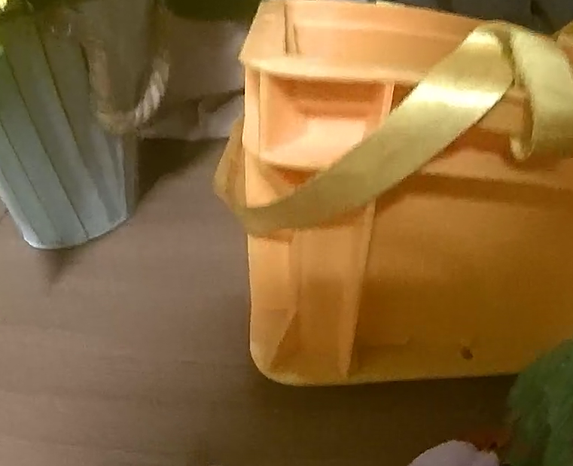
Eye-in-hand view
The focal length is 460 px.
Give me the range from the camera to pixel (296, 335).
(1) 2.0 inches
(2) 3.9 inches
(3) 14.5 inches
(4) 7.5 inches
-> (4)
Give me the range from the camera to pixel (321, 316).
(1) 15.1 inches
(2) 3.4 inches
(3) 7.1 inches
(4) 1.6 inches
-> (3)
Give me the range from the camera to the pale bucket at (50, 145).
(1) 16.5 inches
(2) 9.7 inches
-> (2)
Give me the range from the camera to the orange bag at (502, 281).
(1) 7.0 inches
(2) 13.4 inches
-> (1)
